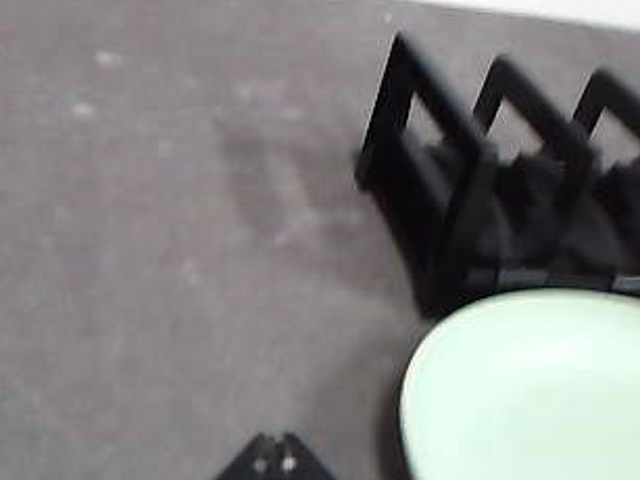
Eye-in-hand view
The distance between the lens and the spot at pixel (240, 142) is 49.5 cm.
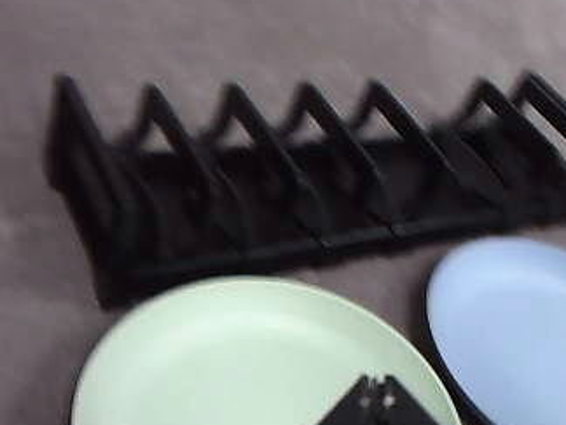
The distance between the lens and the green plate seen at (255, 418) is 42.8 cm.
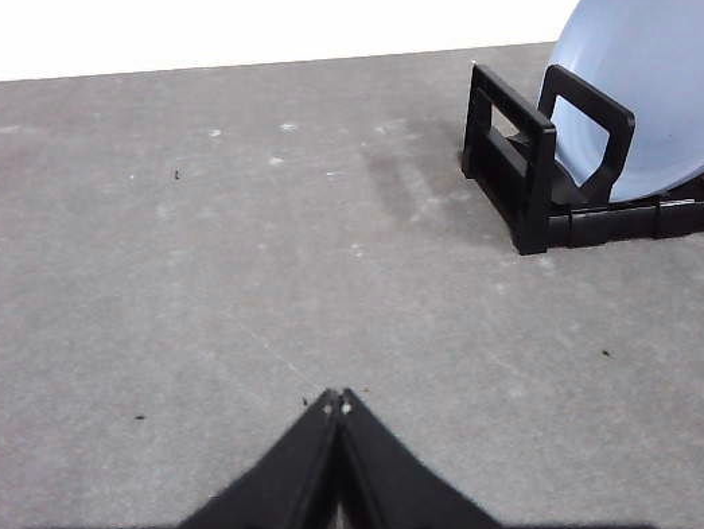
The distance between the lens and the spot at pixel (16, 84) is 64.3 cm.
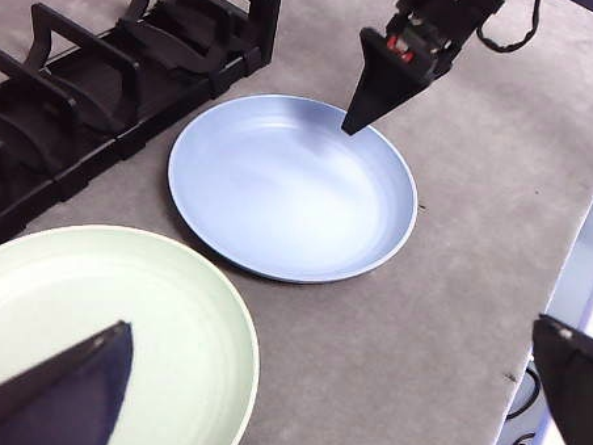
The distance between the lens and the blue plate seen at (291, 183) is 50.0 cm.
